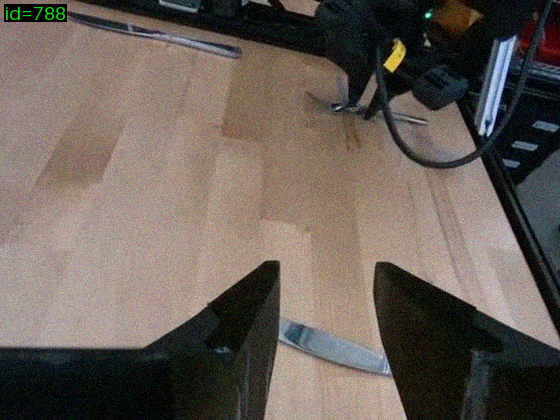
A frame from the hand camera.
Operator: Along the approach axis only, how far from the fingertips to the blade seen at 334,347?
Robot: 13.4 centimetres
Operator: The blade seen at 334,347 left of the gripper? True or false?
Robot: false
